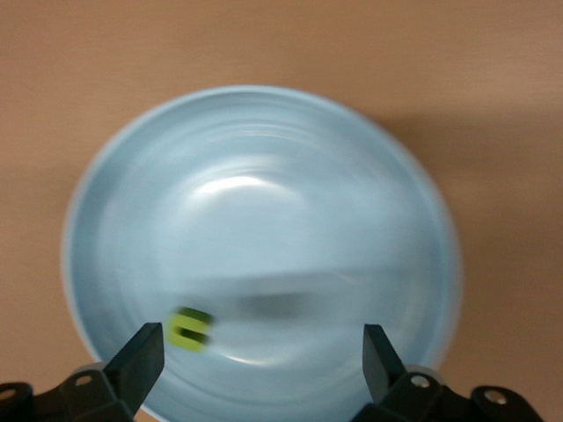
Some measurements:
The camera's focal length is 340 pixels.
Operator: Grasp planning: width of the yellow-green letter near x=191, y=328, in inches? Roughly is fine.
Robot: 1 in.
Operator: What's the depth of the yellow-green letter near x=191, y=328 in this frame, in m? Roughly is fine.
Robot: 0.20 m.
